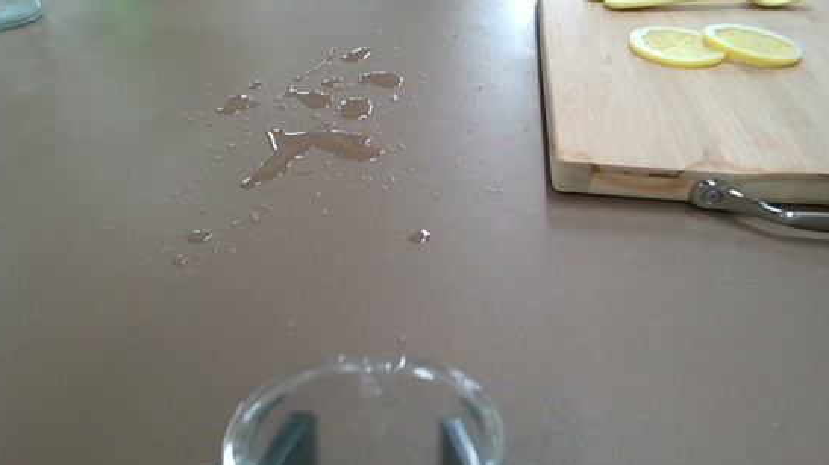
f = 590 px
- required TCP move to reach the wooden cutting board at pixel (x=810, y=131): 19.7 centimeters right; 9.4 centimeters up; 12.4 centimeters forward
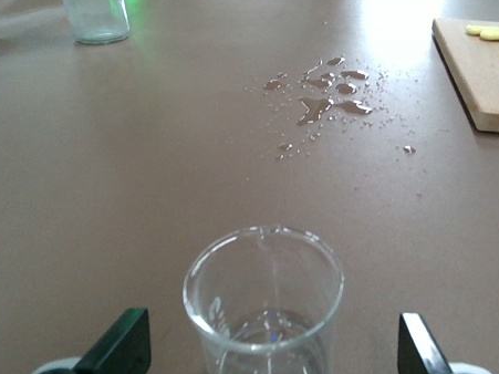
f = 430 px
- required TCP move to reach the cup at pixel (x=262, y=291): 0.8 centimeters left; 0.1 centimeters up; 2.6 centimeters forward
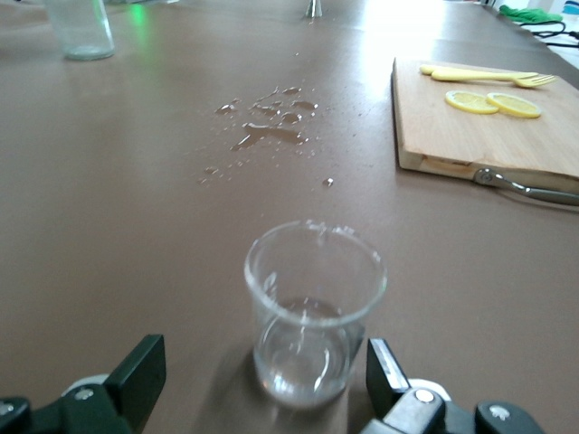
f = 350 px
- required TCP move to reach the cup at pixel (x=317, y=279): 2.5 centimeters right; 2.2 centimeters up; 3.3 centimeters forward
